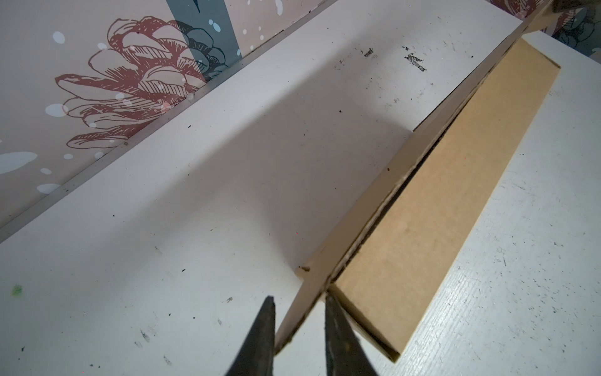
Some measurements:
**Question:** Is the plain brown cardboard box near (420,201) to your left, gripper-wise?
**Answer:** no

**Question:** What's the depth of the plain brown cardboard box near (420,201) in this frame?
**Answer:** The distance from the camera to the plain brown cardboard box near (420,201) is 134 millimeters.

